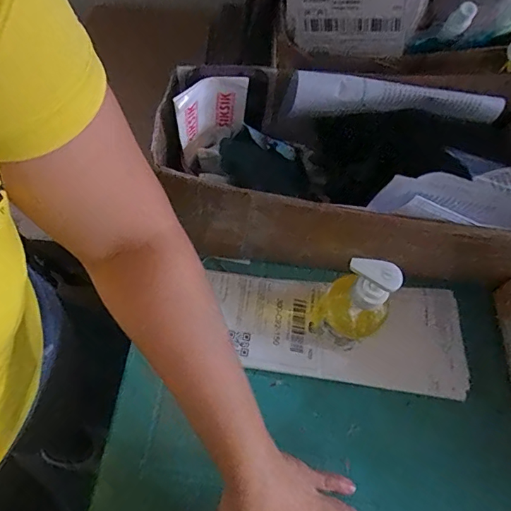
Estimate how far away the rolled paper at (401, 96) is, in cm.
47.1
